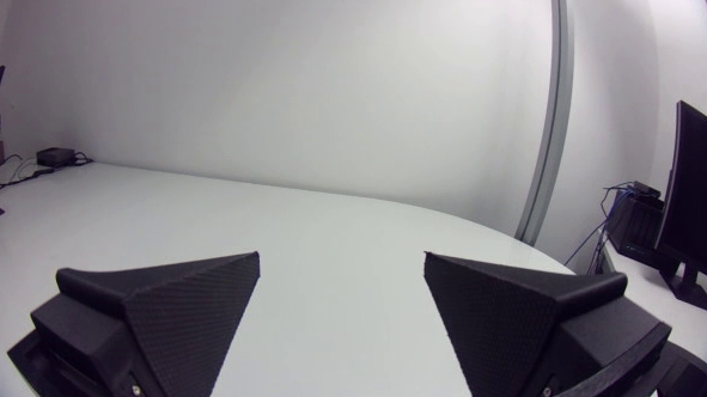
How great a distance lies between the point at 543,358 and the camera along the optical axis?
4.2cm

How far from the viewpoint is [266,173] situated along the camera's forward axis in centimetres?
78.7

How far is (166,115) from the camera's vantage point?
697mm

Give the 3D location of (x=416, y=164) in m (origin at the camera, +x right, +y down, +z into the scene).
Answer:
(0.191, -0.102, 0.804)

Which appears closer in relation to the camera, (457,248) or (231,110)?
(457,248)

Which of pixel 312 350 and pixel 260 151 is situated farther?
pixel 260 151

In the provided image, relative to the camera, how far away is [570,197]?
2.905ft

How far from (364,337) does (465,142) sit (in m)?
0.69

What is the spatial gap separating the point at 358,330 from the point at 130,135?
96.0cm

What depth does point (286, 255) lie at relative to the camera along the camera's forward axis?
445mm

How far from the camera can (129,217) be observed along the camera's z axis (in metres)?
0.43

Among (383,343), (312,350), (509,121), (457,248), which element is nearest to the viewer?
(312,350)

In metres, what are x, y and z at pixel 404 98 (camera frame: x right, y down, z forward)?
(0.148, -0.284, 0.733)

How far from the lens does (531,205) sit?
2.045ft

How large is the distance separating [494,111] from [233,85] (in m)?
0.80

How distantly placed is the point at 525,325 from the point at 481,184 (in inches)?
34.60

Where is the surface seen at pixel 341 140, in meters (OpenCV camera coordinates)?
(-0.034, -0.165, 0.766)

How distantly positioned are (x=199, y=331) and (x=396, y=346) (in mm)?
276

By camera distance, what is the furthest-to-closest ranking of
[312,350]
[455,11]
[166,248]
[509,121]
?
[509,121] > [455,11] > [166,248] > [312,350]

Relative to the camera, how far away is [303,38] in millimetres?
656

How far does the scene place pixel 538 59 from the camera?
690mm

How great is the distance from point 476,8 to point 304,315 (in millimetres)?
916

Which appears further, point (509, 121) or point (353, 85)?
point (509, 121)
